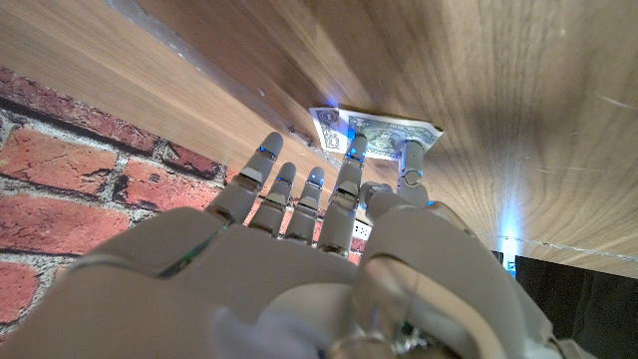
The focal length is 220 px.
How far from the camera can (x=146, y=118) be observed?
266 mm

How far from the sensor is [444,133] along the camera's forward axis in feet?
0.461

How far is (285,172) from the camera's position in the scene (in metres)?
0.161

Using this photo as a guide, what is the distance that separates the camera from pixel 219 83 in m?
0.153

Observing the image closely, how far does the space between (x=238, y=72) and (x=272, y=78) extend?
22mm

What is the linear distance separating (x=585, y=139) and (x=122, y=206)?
45.1cm

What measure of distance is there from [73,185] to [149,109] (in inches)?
5.64

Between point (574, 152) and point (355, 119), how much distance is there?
125mm

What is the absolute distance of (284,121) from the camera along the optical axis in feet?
0.595

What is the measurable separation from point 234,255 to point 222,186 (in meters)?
0.385

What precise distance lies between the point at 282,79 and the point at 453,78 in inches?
3.52

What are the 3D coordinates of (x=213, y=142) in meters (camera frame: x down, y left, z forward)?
(-0.054, 0.141, 0.287)

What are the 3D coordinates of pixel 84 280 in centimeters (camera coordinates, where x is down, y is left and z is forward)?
(1.9, 5.1, 4.8)

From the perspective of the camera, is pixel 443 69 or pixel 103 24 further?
pixel 103 24

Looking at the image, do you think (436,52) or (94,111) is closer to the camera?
(436,52)

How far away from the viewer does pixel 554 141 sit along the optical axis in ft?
0.396

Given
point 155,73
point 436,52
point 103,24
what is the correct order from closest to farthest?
point 436,52
point 103,24
point 155,73

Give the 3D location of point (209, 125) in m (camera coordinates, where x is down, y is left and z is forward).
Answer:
(-0.060, 0.119, 0.234)

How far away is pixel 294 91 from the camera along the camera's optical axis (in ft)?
0.458

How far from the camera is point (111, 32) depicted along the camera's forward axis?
131 mm

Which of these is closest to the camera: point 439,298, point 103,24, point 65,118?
point 439,298

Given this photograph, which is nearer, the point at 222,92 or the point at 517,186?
the point at 222,92

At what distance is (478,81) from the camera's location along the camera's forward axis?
98mm
